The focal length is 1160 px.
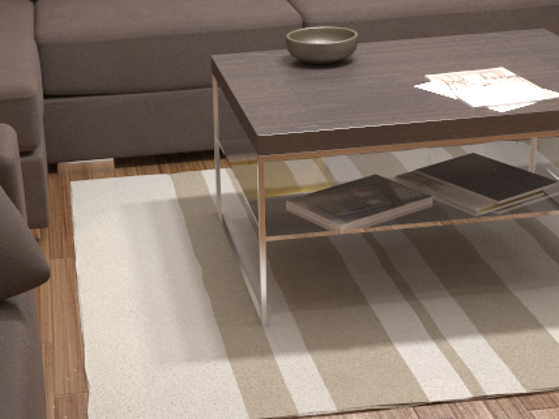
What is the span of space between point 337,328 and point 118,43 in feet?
5.21

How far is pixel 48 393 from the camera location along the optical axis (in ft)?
9.46

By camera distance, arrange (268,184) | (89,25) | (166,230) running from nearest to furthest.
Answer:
(268,184) < (166,230) < (89,25)

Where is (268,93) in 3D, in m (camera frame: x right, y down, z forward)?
(-0.03, -0.33, 3.35)

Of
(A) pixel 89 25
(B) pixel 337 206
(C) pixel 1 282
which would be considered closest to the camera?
(C) pixel 1 282

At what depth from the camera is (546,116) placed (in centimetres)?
313

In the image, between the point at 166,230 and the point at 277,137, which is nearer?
the point at 277,137

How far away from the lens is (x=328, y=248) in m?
3.69

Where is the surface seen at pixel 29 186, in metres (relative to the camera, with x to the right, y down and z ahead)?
(-0.81, -0.08, 3.70)

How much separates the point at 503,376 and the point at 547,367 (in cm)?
12

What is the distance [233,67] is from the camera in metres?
3.63

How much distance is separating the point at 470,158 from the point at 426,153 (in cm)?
16

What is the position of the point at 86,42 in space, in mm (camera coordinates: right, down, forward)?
(-702, -611, 4207)

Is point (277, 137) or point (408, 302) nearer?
point (277, 137)

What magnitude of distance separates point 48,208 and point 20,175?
5.50 ft

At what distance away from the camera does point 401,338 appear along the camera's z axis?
123 inches

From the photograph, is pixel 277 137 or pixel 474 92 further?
pixel 474 92

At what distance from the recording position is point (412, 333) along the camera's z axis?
10.4 ft

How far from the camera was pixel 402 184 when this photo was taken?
11.2ft

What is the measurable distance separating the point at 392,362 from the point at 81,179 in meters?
1.76

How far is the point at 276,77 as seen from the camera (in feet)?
11.5

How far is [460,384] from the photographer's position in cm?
291

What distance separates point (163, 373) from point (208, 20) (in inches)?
68.8
